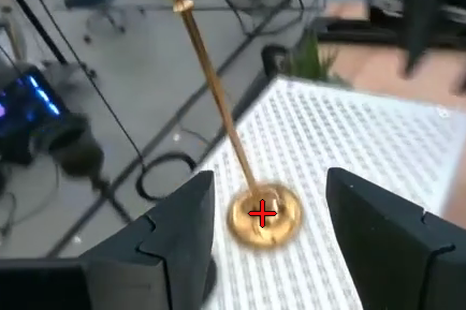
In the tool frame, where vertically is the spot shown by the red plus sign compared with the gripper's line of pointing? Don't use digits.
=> Twelve centimetres down
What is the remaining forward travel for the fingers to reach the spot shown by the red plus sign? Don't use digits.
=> Sixteen centimetres
